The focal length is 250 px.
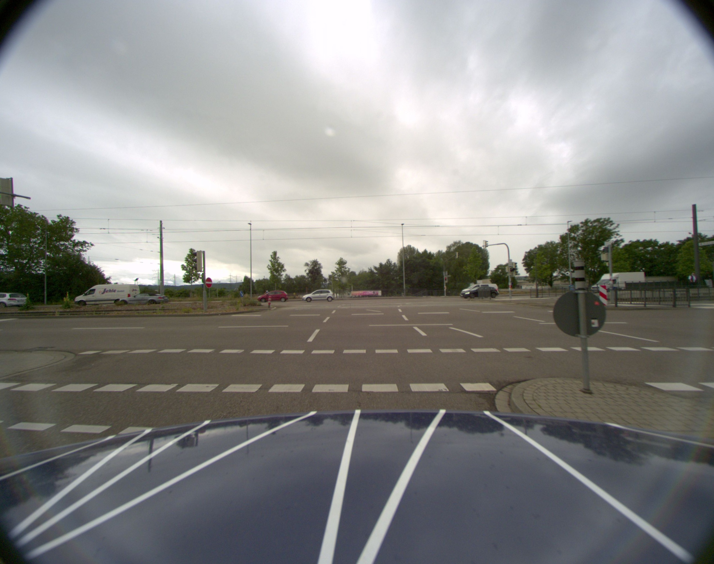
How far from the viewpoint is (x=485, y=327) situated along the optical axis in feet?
30.3

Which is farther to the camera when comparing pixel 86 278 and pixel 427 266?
pixel 427 266

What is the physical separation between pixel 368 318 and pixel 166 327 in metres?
8.72

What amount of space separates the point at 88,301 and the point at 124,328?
2945 cm

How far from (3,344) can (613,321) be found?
2128 cm

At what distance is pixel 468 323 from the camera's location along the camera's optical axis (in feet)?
32.5

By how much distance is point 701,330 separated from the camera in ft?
25.9

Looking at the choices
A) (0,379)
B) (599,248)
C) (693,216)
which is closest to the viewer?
(0,379)

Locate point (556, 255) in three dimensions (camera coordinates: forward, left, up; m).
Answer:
(62.05, -48.89, 7.17)

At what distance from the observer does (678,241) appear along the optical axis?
74.2 metres

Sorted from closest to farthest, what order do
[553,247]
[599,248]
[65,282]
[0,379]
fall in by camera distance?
[0,379] < [65,282] < [599,248] < [553,247]

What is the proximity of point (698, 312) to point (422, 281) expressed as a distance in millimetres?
57244

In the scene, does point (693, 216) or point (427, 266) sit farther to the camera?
point (427, 266)

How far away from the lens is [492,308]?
15.2 metres

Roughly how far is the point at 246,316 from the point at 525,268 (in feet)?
258

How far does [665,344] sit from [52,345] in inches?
680

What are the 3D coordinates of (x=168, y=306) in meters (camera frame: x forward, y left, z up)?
(22.85, 17.26, -1.97)

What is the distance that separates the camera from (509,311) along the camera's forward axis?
1393 cm

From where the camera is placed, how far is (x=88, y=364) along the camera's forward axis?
5534mm

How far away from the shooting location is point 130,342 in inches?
309

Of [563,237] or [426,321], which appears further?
[563,237]

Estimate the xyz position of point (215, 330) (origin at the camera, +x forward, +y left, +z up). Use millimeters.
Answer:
(9330, 5306, -1710)

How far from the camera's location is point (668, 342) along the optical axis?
21.9ft
